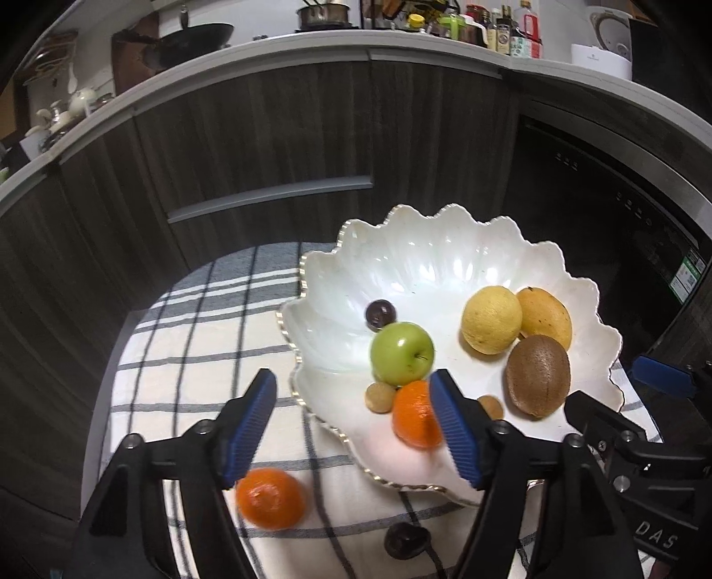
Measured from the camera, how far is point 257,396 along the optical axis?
9.0 centimetres

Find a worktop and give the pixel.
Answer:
[312,49]

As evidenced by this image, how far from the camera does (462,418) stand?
3.02 inches

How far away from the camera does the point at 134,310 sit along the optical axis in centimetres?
84.5

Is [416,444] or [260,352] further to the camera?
[260,352]

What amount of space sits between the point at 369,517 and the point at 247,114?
0.729m

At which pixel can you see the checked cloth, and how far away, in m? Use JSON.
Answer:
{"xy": [192, 356], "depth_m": 0.243}

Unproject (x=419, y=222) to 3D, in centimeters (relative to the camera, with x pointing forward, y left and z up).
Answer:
(28.4, -7.3, 8.9)

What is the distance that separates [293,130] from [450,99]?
40.1cm

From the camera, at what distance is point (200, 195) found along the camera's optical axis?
2.015 ft

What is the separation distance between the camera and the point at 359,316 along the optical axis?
0.255m

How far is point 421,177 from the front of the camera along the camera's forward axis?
0.677 m

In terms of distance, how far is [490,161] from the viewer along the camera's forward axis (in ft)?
2.122

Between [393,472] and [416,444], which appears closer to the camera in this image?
[393,472]

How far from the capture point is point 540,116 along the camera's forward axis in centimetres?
42.8

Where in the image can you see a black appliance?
(601, 201)

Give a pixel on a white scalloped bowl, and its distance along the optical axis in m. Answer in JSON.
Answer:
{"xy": [441, 276], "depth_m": 0.288}

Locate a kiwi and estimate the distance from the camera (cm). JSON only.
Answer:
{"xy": [539, 375], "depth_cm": 16.0}

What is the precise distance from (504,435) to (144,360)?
33.0 cm

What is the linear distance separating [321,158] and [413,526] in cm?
70.7

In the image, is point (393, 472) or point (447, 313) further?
point (447, 313)

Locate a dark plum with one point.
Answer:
(405, 540)

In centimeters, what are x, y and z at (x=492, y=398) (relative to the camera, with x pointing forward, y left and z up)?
(17.5, -10.4, -7.0)
